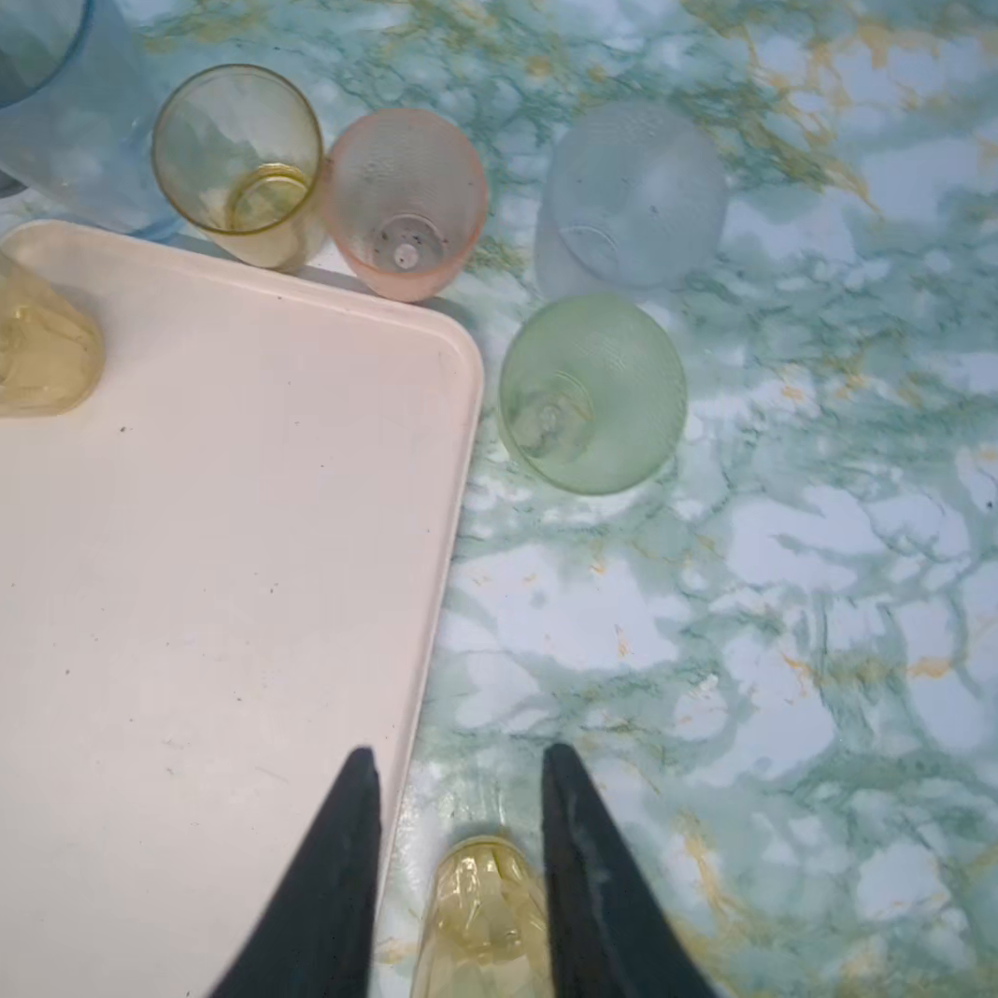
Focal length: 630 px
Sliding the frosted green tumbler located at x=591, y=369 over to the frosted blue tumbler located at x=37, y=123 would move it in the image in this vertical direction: up.
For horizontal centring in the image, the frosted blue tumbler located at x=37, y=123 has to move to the right.
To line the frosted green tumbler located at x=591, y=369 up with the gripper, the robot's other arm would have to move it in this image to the left.
